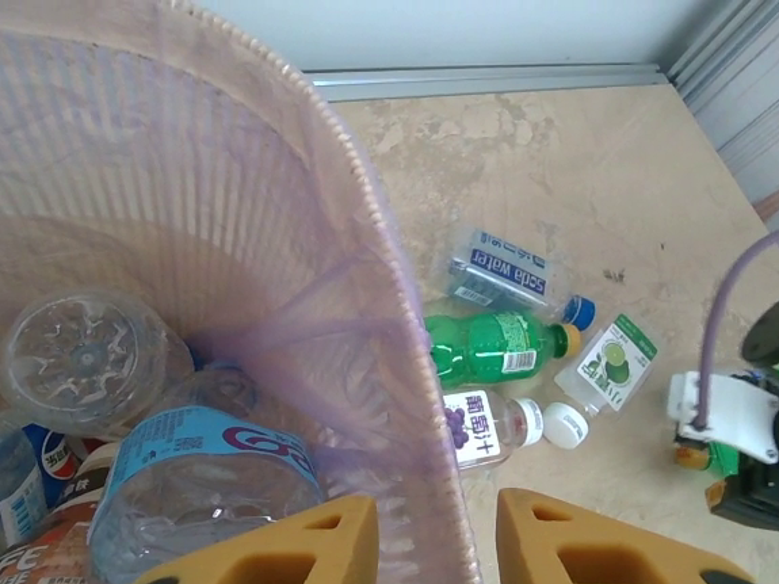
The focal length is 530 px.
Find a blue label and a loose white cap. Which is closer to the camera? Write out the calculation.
Blue label: at (187, 434), depth: about 17.2 cm
Loose white cap: at (566, 426), depth: about 44.4 cm
Depths: 17.2 < 44.4
Closer to the camera: blue label
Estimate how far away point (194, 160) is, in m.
0.188
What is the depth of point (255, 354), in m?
0.239
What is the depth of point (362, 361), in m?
0.151
